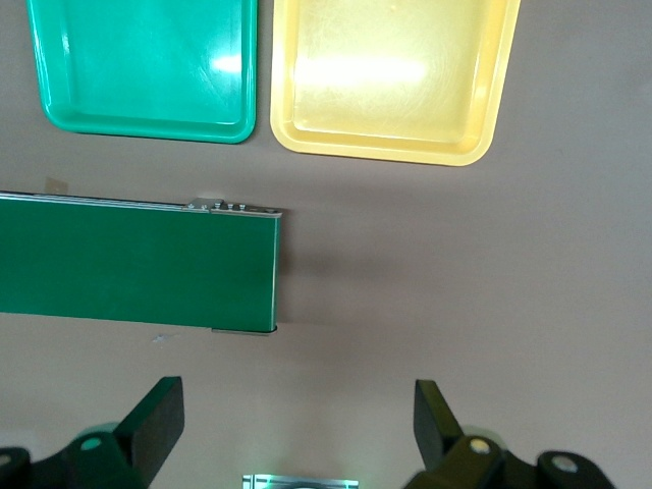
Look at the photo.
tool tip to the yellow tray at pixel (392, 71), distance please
The gap is 414 millimeters.
